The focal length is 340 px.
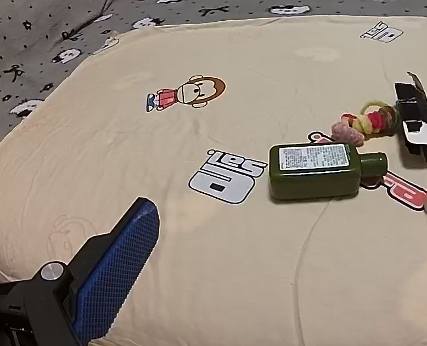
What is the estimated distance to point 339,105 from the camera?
389mm

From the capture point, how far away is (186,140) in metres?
0.399

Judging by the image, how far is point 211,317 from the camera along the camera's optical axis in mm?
242

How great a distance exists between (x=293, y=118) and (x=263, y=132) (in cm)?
4.2

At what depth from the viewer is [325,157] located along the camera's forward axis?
284 mm

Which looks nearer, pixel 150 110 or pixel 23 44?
pixel 150 110

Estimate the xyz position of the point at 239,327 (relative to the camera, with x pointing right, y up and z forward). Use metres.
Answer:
(0.013, -0.115, 0.233)

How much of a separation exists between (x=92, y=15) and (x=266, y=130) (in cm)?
77.6

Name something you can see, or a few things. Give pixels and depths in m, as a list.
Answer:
- dark green bottle (324,169): 0.275 m
- cream quilt (244,272): 0.259 m
- black carton (417,122): 0.285 m

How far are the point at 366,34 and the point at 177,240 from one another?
1.590ft

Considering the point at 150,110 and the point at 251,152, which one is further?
the point at 150,110

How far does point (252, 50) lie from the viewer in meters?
0.551

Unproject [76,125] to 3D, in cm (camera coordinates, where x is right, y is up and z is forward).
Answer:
(-20.7, 6.0, 47.5)

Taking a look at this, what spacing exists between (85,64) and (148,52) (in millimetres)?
145

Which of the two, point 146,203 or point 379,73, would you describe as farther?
point 379,73

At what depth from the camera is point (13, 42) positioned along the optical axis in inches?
28.19

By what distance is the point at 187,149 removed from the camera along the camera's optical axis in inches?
15.08

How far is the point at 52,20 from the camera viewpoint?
80.5 centimetres
